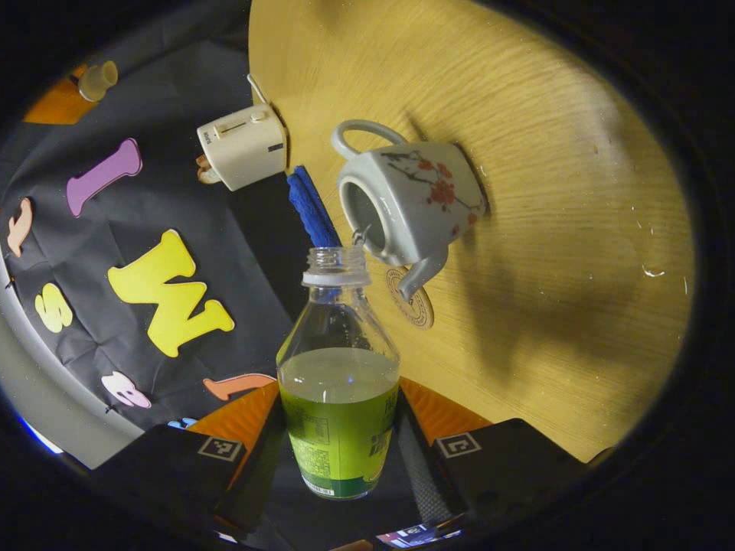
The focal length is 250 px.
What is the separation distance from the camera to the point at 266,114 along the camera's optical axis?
0.305m

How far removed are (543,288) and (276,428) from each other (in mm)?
153

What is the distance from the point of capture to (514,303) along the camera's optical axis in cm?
13.0

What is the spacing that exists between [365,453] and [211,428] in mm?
74

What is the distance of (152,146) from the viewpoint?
361mm

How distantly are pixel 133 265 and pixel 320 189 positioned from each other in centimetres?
55.5

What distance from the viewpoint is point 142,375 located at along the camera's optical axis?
500mm

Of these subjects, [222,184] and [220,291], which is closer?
[222,184]

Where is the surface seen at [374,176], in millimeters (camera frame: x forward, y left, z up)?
(89, -4, 44)

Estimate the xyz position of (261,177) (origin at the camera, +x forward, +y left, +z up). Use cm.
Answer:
(46.9, 22.9, 25.1)

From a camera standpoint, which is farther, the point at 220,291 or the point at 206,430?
the point at 220,291

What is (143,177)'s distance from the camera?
14.76 inches

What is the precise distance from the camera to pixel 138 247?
421mm

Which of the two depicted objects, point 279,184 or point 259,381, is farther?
point 259,381

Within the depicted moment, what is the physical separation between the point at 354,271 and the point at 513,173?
0.089 m

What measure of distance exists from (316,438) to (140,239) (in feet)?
2.211

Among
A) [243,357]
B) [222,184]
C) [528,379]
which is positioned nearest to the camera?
[528,379]

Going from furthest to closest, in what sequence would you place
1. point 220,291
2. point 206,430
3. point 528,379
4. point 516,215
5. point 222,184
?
point 220,291 > point 222,184 > point 528,379 > point 516,215 > point 206,430

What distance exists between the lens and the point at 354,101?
0.151 meters

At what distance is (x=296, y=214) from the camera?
1.869 feet

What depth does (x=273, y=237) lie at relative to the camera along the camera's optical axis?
1.826 feet

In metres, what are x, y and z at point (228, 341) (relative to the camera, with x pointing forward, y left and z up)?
(0.577, 0.381, -0.210)

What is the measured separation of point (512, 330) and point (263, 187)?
0.590 metres
